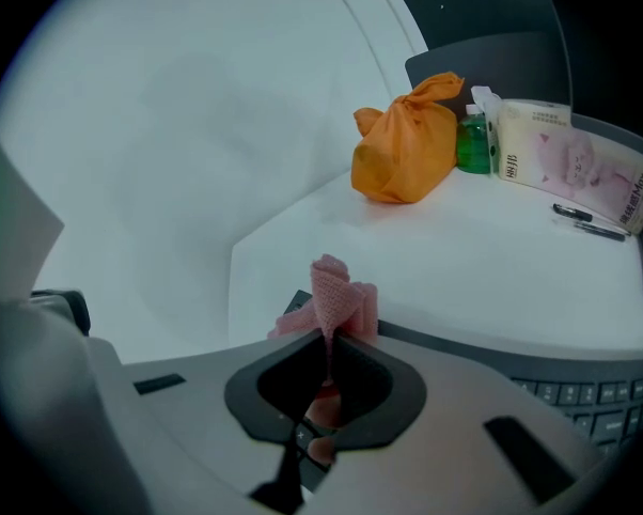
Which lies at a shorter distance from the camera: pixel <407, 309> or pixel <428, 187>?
Pixel <407, 309>

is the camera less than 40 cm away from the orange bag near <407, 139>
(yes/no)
Yes

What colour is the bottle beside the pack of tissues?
The bottle is green.

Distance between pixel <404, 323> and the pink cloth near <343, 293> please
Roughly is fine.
7 cm

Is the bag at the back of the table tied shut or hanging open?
The bag is tied shut at the top.

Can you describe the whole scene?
A gripper is holding a piece of pink cloth in front of a white table, with part of a dark keyboard in view. Further back on the table are a tied orange bag, a green bottle, a pack with a pink picture on it and a couple of dark pens. The wall on the left is plain and white.

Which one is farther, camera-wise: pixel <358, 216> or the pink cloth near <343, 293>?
Pixel <358, 216>

